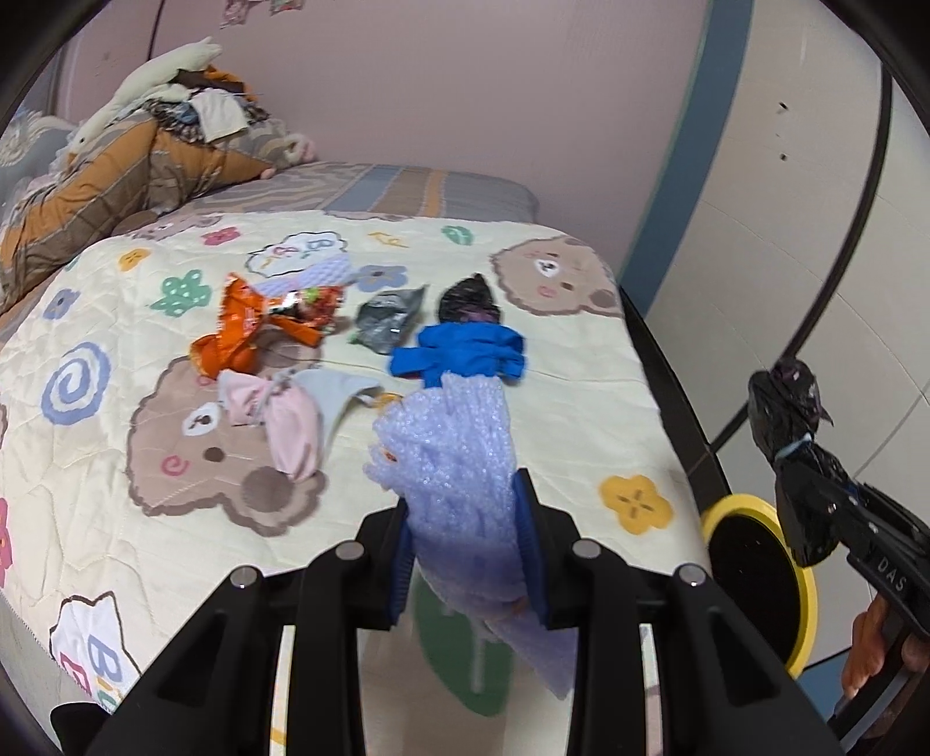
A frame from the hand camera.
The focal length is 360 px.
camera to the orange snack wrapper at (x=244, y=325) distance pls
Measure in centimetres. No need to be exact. 27 cm
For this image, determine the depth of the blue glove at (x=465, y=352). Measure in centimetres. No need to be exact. 30 cm
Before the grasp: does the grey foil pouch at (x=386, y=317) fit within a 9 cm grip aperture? yep
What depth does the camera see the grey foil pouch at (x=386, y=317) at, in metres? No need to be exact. 0.32 m
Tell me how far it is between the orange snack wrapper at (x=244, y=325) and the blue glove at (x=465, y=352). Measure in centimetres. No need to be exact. 20 cm
